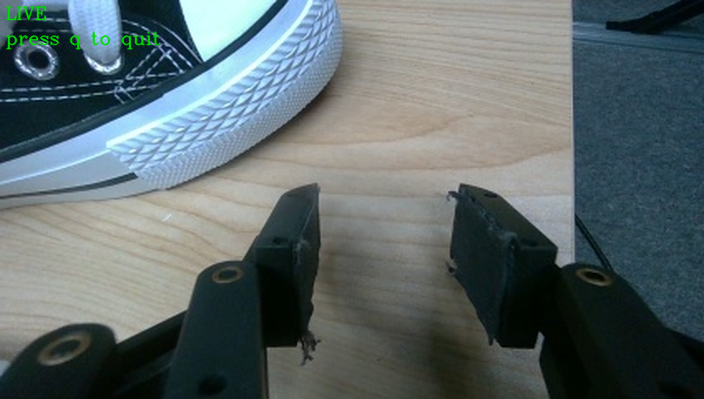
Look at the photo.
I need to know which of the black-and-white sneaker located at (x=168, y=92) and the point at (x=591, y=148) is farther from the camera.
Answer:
point at (x=591, y=148)
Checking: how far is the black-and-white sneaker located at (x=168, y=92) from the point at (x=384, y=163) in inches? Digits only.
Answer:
2.9
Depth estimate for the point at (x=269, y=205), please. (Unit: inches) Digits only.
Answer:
5.0
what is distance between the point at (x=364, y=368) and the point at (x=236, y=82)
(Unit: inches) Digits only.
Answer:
3.5
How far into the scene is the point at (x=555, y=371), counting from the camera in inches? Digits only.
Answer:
2.6
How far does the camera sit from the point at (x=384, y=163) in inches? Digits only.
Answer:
5.1
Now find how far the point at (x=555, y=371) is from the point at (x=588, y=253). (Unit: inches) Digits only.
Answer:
31.6
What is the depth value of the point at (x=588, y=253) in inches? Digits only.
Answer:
28.7
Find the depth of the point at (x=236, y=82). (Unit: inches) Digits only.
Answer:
4.3
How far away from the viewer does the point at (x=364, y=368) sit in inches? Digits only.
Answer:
3.8
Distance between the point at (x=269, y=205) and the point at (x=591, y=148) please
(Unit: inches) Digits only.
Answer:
37.3
